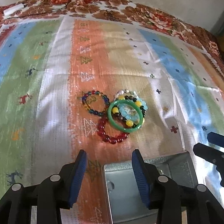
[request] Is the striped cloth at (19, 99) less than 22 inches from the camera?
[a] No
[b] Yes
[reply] b
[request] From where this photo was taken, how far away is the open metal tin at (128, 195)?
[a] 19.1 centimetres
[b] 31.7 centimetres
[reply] a
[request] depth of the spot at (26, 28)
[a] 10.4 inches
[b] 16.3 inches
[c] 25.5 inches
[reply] b
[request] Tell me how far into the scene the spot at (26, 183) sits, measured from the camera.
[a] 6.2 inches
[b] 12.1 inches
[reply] a
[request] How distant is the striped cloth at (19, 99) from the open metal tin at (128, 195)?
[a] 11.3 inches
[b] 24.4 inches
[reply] a
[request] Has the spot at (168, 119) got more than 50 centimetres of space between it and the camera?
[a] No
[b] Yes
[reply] a
